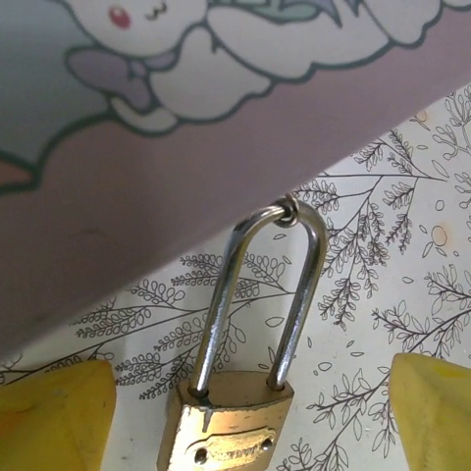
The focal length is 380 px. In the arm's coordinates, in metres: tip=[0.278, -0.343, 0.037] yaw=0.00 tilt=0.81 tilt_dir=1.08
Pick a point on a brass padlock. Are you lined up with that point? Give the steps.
Brass padlock: pixel (227, 416)
Spot straight below the gripper: (244, 374)
Gap right in the picture ≈ -0.009 m
Gap up in the picture ≈ -0.008 m
Picture right, in the arm's axes = (cos(yaw), sin(yaw)) = (cos(0.00), sin(0.00)) = (1.000, 0.000)
Picture up, in the arm's axes = (-sin(yaw), cos(yaw)) = (0.000, 1.000)
Move = gap right × picture right + gap up × picture up = -0.009 × (1.000, 0.000) + (-0.008) × (0.000, 1.000) = (-0.009, -0.008) m
Goal = tip + move = (0.278, -0.343) + (-0.009, -0.008) = (0.269, -0.351) m
Length of the move = √((-0.009)² + (-0.008)²) = 0.012 m
Lined up (within 0.02 m)? 0.012 < 0.02, so yes
